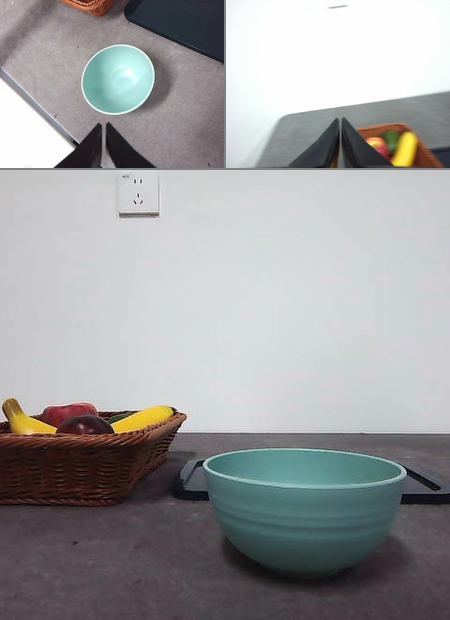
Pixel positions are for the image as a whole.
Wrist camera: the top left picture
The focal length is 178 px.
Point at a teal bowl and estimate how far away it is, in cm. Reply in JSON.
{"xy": [118, 80], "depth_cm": 33.9}
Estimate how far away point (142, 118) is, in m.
0.305
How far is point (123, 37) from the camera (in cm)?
36.8
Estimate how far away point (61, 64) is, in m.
0.399
